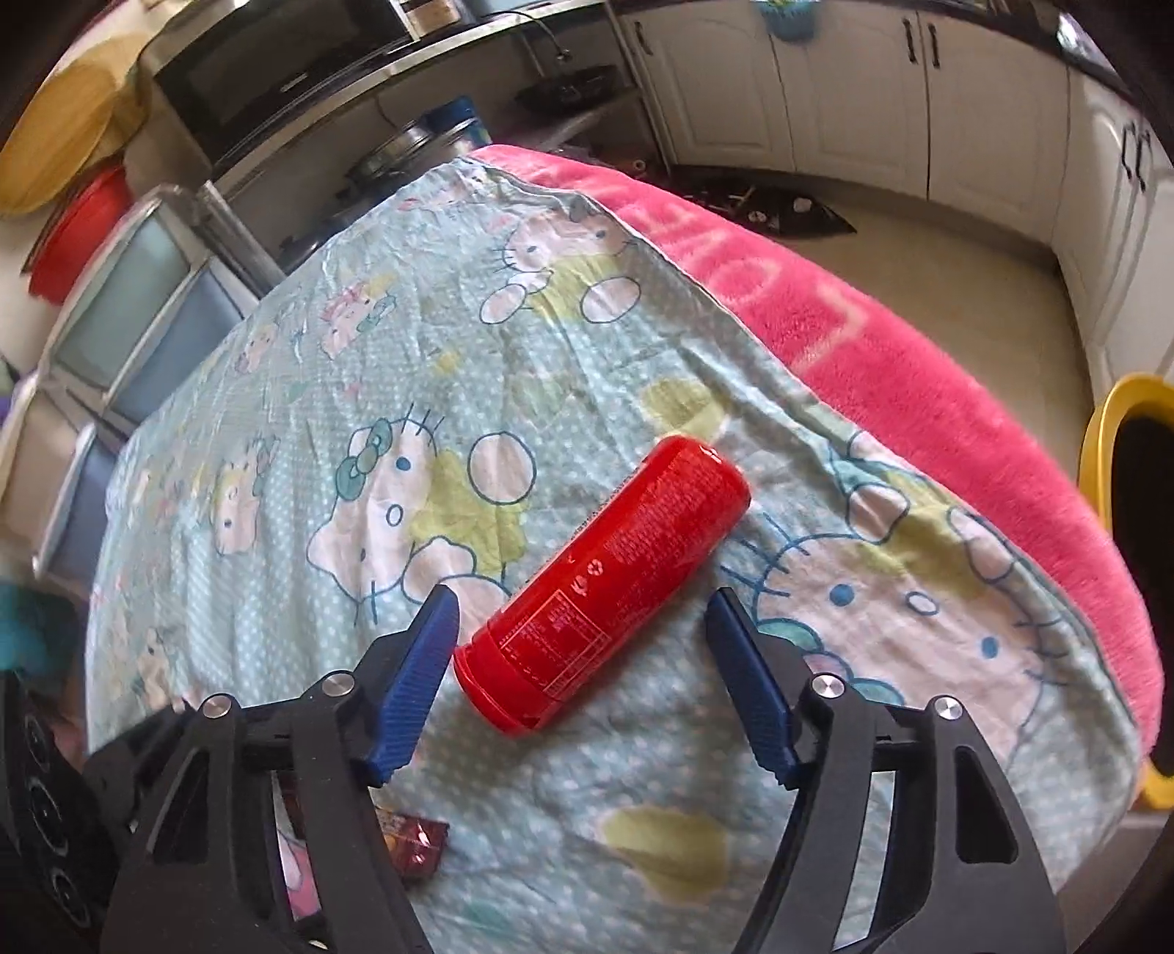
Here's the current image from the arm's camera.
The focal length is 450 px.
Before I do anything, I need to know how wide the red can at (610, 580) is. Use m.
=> My estimate is 0.028 m.
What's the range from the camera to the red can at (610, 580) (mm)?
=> It's about 107 mm away.
